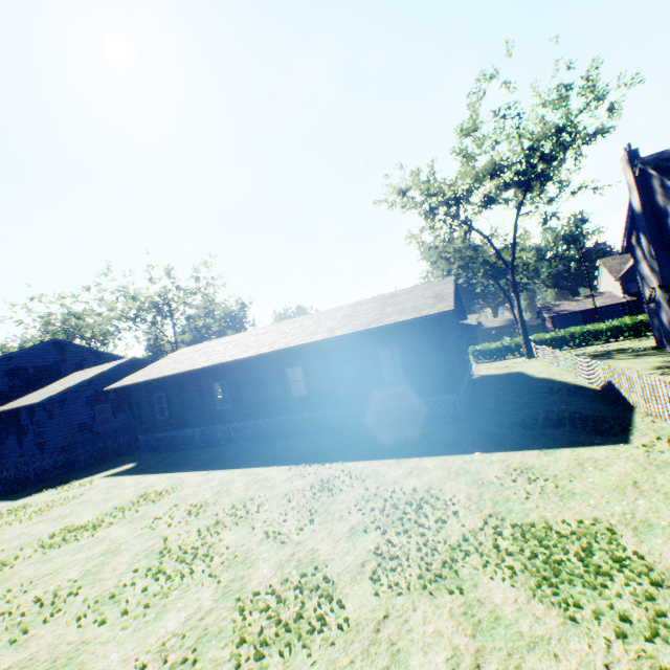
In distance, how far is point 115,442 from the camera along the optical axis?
73.7 feet

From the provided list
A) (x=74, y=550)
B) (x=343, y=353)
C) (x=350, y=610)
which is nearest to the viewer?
(x=350, y=610)

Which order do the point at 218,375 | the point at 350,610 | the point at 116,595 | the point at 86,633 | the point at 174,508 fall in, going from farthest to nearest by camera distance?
the point at 218,375
the point at 174,508
the point at 116,595
the point at 86,633
the point at 350,610

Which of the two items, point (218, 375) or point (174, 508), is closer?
point (174, 508)

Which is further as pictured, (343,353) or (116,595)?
(343,353)

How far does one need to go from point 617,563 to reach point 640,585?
43 cm

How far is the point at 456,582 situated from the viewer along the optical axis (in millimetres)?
4754

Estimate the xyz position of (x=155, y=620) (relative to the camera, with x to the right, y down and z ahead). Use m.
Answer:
(-2.86, 4.55, 5.34)

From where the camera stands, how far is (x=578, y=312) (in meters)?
54.4

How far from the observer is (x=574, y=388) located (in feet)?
50.6

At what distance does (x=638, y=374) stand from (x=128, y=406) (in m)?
29.2

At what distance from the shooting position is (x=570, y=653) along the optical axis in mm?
3520

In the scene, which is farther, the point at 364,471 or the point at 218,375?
the point at 218,375

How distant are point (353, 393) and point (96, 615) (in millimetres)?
11426

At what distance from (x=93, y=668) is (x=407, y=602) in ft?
14.5

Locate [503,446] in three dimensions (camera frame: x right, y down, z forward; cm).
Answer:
(498, 330, 992)

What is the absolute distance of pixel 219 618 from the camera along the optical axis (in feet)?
16.7

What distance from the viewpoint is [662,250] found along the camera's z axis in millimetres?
19359

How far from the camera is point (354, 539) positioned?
6520 mm

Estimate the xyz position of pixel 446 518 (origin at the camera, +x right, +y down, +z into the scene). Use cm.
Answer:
(220, 362, 661)

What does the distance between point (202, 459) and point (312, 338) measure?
8.03 meters

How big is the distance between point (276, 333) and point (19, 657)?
15686 mm

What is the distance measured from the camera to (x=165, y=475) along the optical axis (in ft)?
47.6
